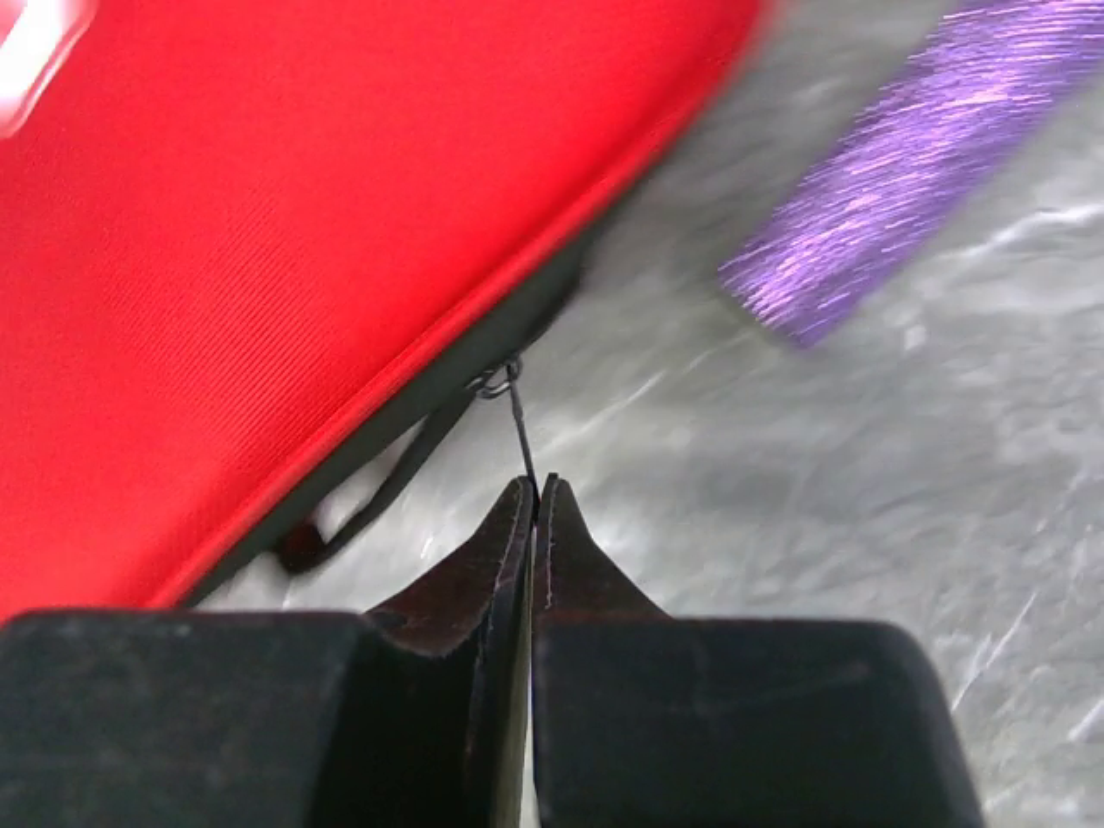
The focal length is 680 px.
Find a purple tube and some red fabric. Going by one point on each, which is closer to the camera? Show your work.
Purple tube: pixel (991, 73), depth ≈ 17.6 cm
Red fabric: pixel (266, 202), depth ≈ 11.6 cm
Compare the depths: 11.6 < 17.6
Answer: red fabric
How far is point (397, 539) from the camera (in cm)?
22.8
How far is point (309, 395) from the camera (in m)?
0.124
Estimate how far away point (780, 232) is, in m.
0.188
